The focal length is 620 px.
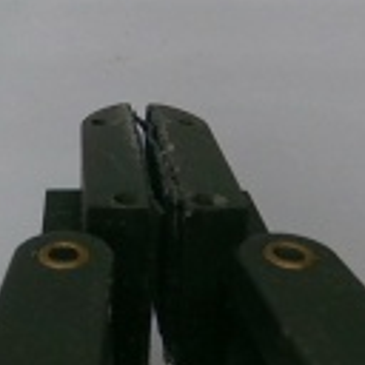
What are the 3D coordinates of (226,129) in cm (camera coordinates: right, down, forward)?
(1.0, -1.3, 15.5)

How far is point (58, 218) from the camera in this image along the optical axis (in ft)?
0.28

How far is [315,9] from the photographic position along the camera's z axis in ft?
0.56

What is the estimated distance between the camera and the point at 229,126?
0.15 m

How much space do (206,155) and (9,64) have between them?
0.09 metres

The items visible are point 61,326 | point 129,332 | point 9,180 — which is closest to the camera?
point 61,326

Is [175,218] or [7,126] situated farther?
[7,126]

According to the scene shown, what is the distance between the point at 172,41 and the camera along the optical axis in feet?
0.54

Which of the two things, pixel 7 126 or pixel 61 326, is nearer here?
pixel 61 326

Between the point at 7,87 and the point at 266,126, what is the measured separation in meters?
0.07

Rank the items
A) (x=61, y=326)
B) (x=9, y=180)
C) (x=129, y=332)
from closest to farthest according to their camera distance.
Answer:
(x=61, y=326), (x=129, y=332), (x=9, y=180)

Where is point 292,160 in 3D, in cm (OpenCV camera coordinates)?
(2.5, -0.5, 15.2)

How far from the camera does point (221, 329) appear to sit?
0.269ft

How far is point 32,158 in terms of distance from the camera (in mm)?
151

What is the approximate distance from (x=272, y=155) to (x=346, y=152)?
0.056 feet

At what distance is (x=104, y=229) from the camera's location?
7.7 cm

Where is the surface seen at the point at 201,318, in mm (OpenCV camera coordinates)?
(2, 17, 81)

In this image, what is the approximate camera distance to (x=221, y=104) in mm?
158

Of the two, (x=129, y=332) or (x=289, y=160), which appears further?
(x=289, y=160)

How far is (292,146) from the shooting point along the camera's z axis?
15.3cm

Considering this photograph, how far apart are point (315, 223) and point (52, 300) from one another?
9.2 centimetres

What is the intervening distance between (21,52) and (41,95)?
0.052ft
